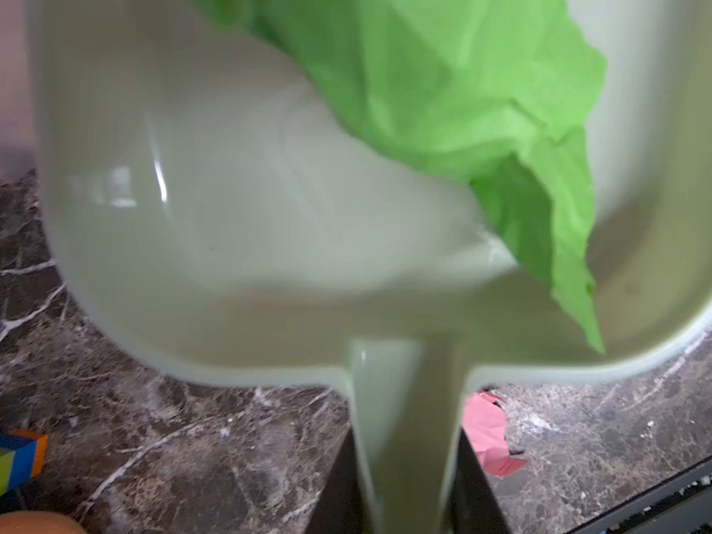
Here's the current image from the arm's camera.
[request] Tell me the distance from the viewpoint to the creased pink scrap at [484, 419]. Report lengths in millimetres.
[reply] 327
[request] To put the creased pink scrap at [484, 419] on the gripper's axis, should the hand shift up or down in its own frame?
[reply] down
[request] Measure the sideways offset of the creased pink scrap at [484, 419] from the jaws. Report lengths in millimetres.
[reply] right by 69
